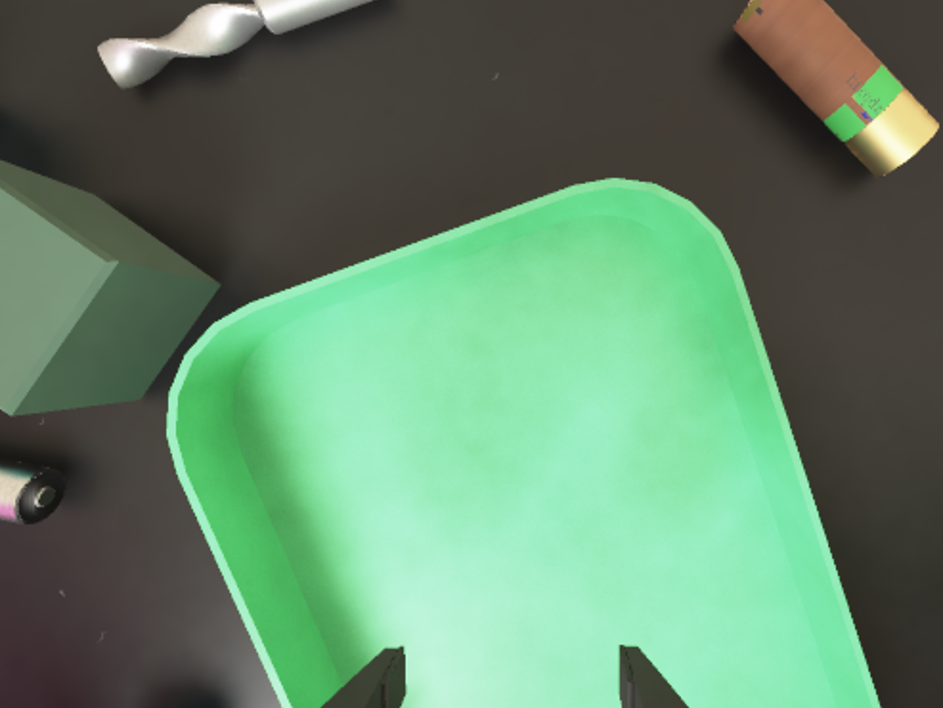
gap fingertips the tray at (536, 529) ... 4.8 cm
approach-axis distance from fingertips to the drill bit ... 3.0 cm
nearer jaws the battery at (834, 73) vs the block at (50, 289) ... the block
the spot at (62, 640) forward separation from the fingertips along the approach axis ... 3.4 cm
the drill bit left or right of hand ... left
